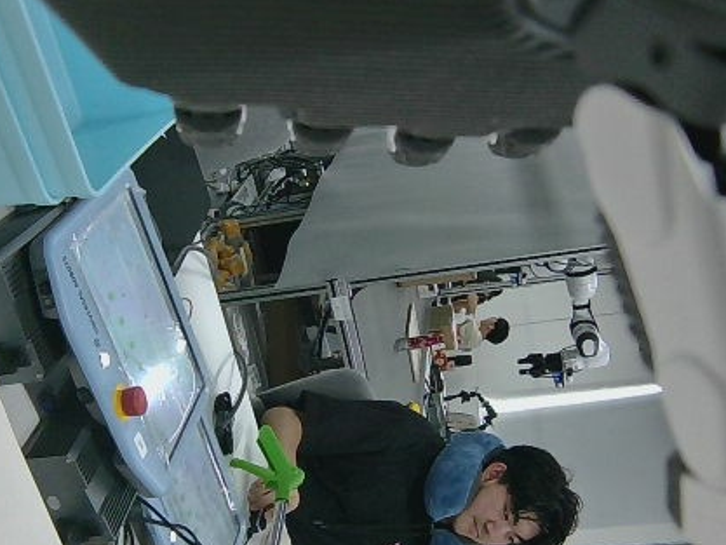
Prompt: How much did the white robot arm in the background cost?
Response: The photo can't show what the robot arm cost, so I can't tell.

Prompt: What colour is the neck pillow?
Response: Blue

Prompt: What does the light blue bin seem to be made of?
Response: Plastic

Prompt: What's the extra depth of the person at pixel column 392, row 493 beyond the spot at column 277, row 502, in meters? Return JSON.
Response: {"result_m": 0.50}

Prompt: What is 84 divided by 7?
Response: 84 divided by 7 is 12.

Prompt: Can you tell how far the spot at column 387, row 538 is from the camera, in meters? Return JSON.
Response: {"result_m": 1.79}

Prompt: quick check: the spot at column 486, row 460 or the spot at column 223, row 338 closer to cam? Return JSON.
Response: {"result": "spot at column 223, row 338"}

